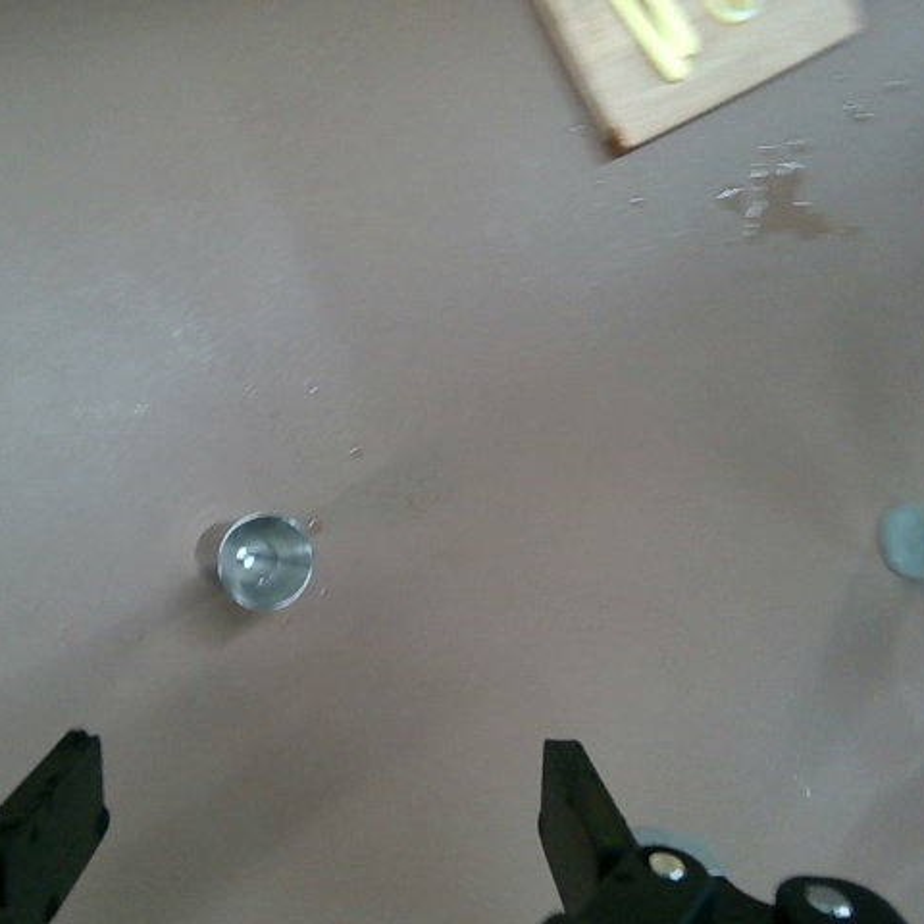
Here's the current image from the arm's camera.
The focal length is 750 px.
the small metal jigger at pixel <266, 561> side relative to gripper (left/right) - left
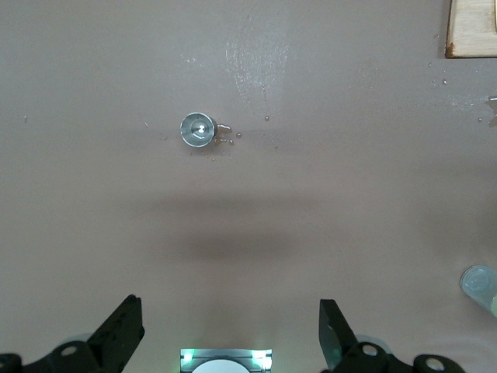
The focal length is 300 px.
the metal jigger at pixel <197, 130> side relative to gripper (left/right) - left
